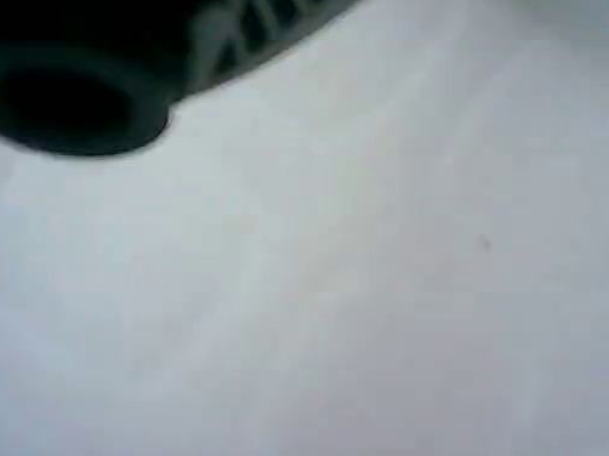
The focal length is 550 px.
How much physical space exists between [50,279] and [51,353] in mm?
37

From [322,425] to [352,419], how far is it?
0.016m

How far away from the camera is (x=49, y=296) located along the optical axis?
270 millimetres

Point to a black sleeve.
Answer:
(61, 106)

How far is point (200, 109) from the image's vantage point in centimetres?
27.1

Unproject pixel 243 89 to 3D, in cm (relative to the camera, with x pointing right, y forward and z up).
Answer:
(-3.0, 27.1, 6.8)

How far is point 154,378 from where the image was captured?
0.276 metres

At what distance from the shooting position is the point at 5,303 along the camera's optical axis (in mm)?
269

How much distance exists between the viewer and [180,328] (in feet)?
0.905

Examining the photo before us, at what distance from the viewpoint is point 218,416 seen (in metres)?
0.280

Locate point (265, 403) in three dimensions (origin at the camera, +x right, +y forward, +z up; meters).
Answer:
(-0.020, 0.281, -0.090)

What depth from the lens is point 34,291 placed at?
0.884 feet

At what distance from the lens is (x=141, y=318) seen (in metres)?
0.274
